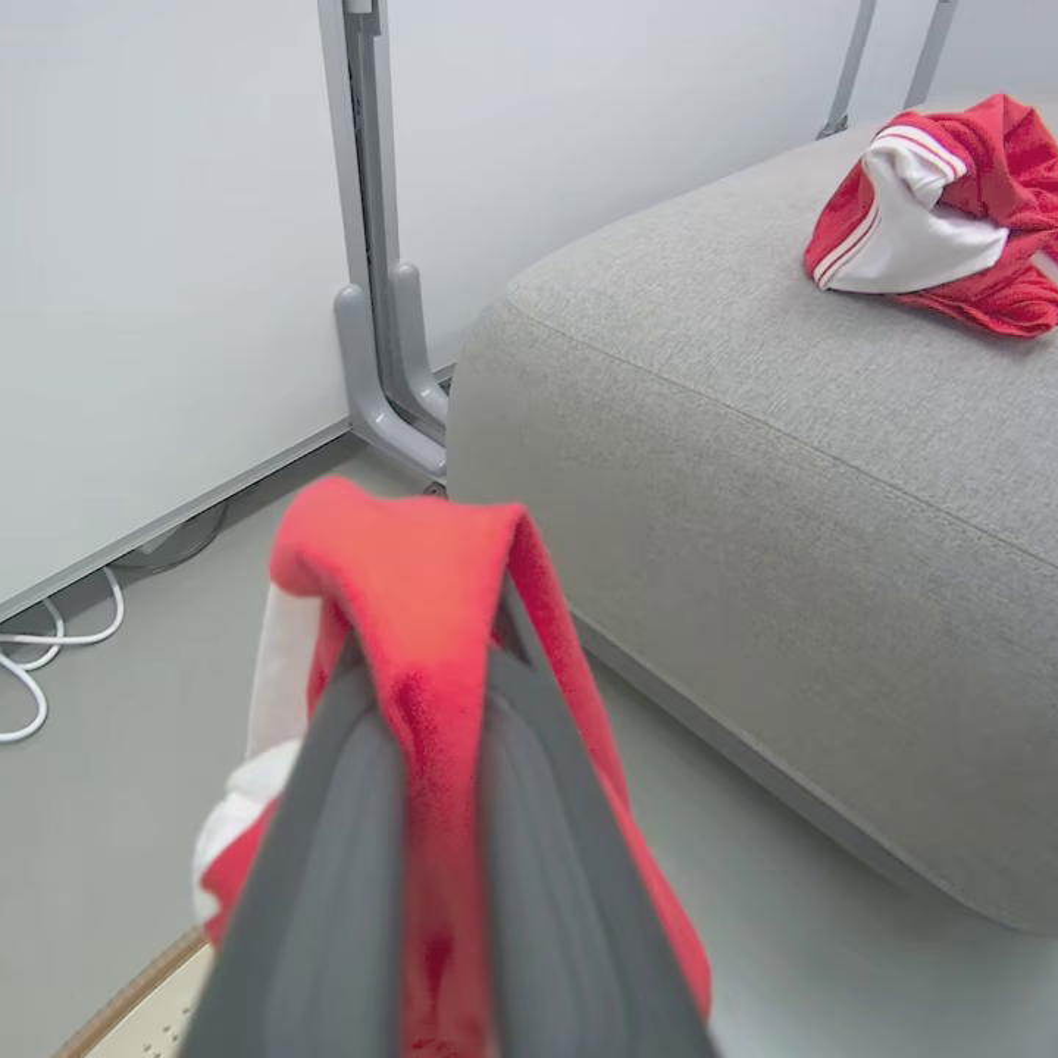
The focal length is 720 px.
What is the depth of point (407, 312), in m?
0.846
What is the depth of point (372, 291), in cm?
82.6
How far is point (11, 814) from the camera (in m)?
0.590
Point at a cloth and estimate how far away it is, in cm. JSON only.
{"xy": [958, 196], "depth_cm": 39.2}
